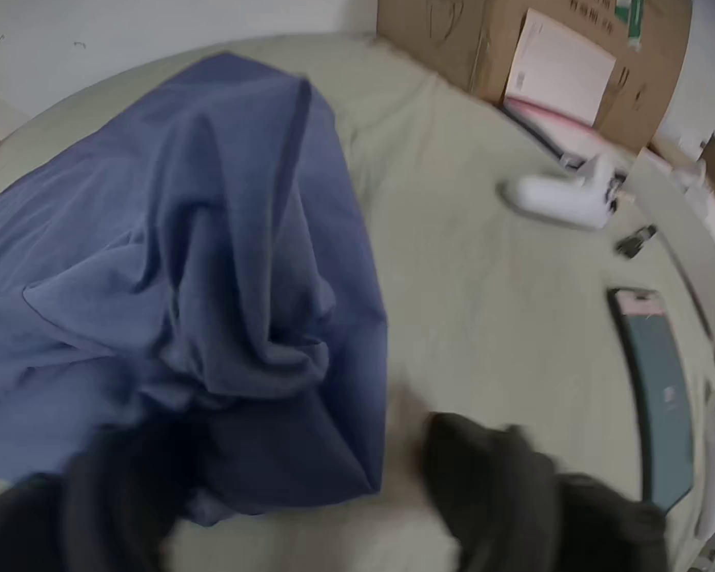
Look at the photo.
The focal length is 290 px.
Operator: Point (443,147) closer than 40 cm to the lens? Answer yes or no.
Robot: Yes.
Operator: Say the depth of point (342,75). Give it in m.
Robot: Approximately 0.278 m.
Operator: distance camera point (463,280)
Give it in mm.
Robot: Roughly 139 mm from the viewpoint.
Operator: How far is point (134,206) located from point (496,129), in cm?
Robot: Looks like 31.0 cm.
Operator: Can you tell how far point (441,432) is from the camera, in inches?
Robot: Its depth is about 3.6 in.
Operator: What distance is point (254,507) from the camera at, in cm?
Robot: Approximately 7.8 cm.
